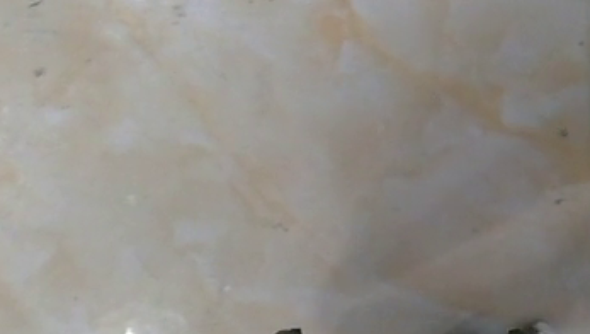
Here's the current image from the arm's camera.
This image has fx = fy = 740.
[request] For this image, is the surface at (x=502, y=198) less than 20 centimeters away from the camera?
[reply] yes
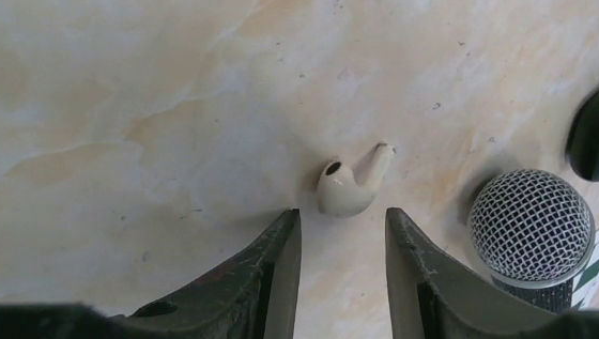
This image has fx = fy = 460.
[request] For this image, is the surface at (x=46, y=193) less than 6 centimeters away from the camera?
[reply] no
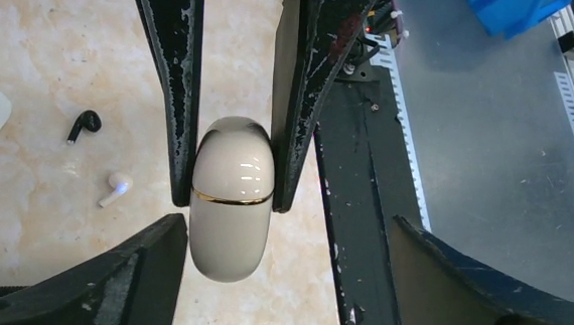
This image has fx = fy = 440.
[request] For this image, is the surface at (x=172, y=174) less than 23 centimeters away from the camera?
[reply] yes
